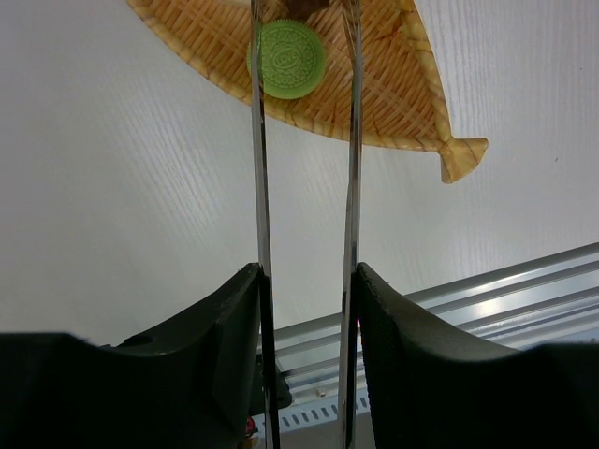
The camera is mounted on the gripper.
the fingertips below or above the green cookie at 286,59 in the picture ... below
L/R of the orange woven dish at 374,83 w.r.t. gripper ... right
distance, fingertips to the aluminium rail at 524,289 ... 10.3 inches
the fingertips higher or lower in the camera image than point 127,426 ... higher
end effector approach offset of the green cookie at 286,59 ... 4.6 inches
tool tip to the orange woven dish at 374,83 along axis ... 4.8 inches
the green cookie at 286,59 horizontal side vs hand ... left
